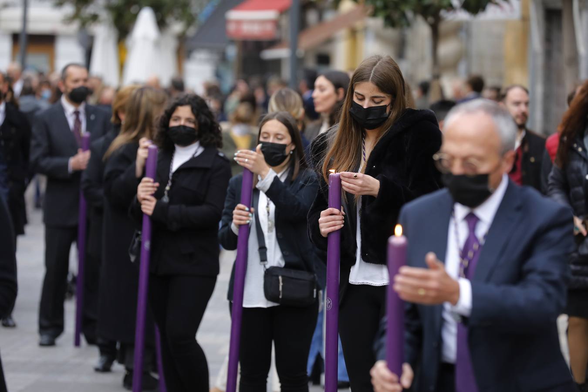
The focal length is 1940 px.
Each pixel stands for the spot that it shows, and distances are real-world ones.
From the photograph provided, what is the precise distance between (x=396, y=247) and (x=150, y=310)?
8.62 meters

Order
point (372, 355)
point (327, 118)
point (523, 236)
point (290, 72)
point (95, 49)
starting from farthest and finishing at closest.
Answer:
point (95, 49)
point (290, 72)
point (327, 118)
point (372, 355)
point (523, 236)

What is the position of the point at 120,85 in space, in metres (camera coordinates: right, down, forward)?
(-3.70, -2.36, 41.31)

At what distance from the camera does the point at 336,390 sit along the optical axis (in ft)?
31.3

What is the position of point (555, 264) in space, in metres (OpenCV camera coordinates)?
(0.86, 0.23, 6.41)

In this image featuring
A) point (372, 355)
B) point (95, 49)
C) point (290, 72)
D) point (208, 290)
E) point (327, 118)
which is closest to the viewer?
point (372, 355)

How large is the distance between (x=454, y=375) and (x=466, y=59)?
36218 millimetres

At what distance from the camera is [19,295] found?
21406 millimetres

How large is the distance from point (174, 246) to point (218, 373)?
3.41 meters

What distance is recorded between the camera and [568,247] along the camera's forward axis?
6539 mm

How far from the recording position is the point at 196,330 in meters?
11.7

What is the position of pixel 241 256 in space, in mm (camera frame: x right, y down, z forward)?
(-293, 335, 10742)

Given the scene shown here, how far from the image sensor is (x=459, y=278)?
20.6ft

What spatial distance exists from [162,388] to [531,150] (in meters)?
4.37

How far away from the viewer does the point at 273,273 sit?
1075 centimetres

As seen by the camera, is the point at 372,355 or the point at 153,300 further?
the point at 153,300

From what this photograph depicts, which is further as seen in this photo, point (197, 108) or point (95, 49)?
point (95, 49)

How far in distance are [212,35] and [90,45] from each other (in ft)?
13.1

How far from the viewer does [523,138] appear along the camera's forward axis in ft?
52.4

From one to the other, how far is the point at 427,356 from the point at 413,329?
21cm

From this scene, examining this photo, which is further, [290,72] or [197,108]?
[290,72]

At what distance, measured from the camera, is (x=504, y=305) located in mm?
6176

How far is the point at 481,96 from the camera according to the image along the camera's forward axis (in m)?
23.7
